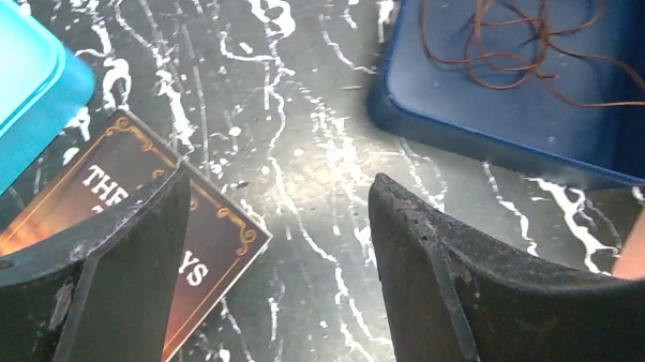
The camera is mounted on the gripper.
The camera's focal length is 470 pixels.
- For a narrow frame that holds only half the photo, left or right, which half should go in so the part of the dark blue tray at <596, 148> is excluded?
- Left
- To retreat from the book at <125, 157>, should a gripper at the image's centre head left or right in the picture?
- Right
